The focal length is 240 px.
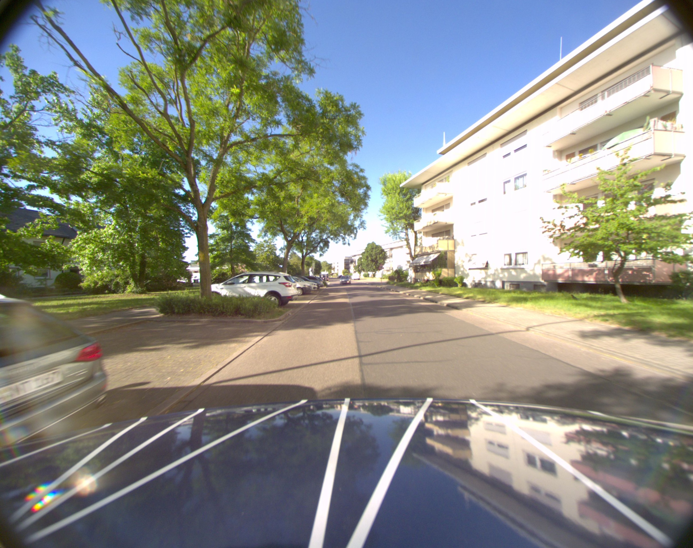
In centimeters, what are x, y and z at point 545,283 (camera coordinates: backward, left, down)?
(-1492, -1214, 40)

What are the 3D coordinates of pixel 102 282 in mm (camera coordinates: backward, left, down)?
(-21632, 21783, 499)

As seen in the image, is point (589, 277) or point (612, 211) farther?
point (589, 277)

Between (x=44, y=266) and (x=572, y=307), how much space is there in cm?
2510

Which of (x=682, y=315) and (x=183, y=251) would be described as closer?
(x=682, y=315)

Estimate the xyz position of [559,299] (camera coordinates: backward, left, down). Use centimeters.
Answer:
(-1110, -967, 104)

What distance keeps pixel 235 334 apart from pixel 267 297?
2653mm

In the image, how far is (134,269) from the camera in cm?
1718

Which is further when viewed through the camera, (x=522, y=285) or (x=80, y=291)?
(x=80, y=291)

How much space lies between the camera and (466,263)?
22.3m

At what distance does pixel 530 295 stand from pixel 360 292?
1187 centimetres

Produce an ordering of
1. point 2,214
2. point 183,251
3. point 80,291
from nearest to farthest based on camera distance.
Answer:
point 2,214, point 183,251, point 80,291

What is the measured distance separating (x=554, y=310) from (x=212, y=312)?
12050 millimetres

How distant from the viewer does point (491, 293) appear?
15158 millimetres

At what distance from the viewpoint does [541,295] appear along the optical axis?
13621 mm

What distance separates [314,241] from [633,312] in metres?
32.1

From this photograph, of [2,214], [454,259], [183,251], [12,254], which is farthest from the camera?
[454,259]

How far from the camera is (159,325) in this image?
313 inches

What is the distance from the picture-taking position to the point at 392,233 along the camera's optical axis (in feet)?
99.4

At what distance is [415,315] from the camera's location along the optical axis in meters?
9.42

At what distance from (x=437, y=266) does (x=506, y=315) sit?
1867cm

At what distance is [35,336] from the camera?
2.23m

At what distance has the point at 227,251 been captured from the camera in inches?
1264
